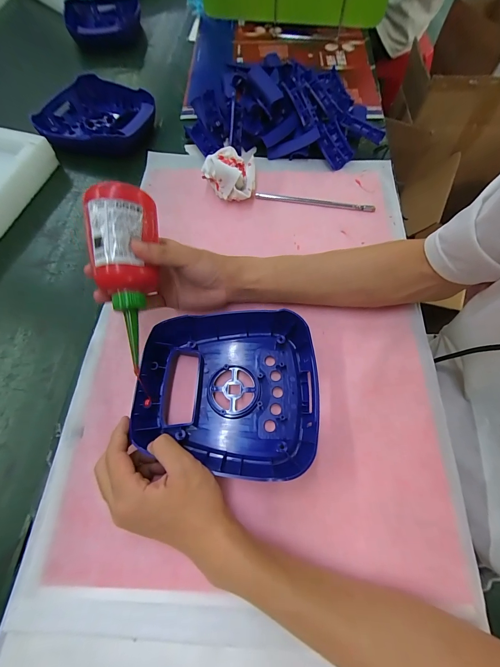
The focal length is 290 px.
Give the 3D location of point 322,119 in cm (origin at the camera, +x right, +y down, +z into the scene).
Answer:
(12.8, -37.7, 51.1)

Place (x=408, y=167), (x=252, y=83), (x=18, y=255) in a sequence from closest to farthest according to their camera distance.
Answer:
(x=18, y=255) → (x=252, y=83) → (x=408, y=167)

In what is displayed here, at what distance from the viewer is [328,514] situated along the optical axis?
0.27 meters

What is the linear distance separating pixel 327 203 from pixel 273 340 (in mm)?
242

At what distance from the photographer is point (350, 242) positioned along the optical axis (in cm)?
42.0

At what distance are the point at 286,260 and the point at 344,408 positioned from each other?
179 mm

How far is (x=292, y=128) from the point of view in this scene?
0.49 meters

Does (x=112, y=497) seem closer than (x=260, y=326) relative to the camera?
Yes

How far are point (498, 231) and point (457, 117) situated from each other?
97.2 centimetres

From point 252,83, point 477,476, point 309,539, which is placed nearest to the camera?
point 309,539

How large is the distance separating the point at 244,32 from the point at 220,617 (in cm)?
100.6

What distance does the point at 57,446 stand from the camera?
0.30m

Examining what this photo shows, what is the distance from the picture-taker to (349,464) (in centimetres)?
28.9

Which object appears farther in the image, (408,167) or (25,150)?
(408,167)

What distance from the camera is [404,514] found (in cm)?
26.7

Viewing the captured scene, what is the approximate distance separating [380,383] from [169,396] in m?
0.23

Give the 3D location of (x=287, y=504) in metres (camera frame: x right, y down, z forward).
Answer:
(0.036, 0.162, 0.276)

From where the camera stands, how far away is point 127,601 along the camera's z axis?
247 mm

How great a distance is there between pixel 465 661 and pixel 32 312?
52.7 centimetres

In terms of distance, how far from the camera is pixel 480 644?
0.663 feet

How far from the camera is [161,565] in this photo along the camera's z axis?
255mm

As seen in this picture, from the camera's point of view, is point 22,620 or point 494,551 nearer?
point 22,620

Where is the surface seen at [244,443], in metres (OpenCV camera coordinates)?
(-0.005, 0.112, 0.294)
